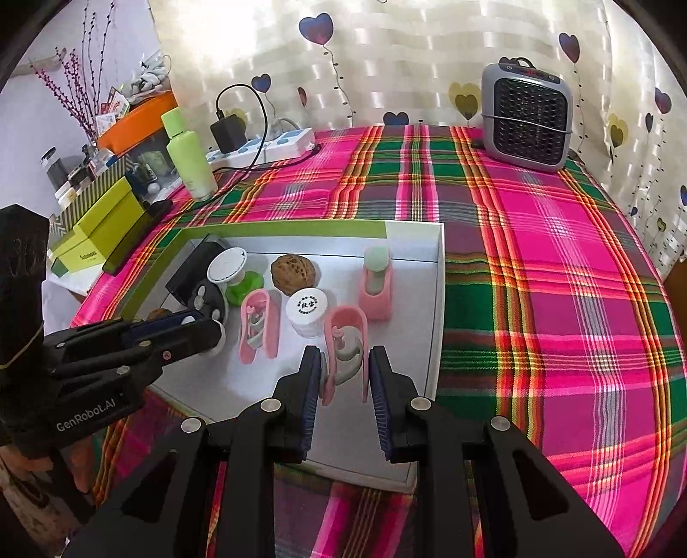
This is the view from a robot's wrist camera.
Can you tell how far the spot at (345, 235) is from the camera in centimetres? Roughly is fine. Spell it out.
eighteen centimetres
How long would a straight line from the spot at (308, 328) to the spot at (540, 307) be in centimetres? Roughly is fine. Spell it out.
fifteen centimetres
Which object, the spot at (398, 191) or the spot at (225, 207), has more distance to the camera?
the spot at (225, 207)
